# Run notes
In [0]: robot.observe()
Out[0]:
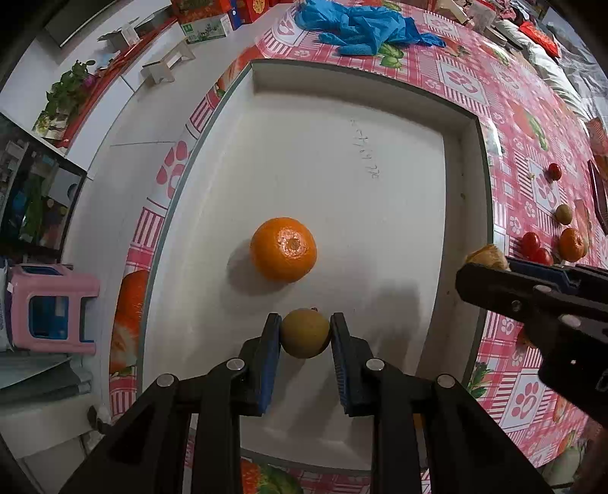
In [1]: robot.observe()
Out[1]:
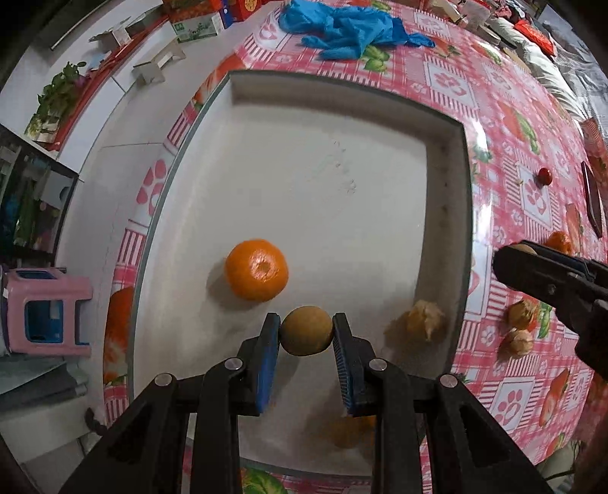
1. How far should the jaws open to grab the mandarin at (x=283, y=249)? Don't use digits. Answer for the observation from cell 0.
Four centimetres
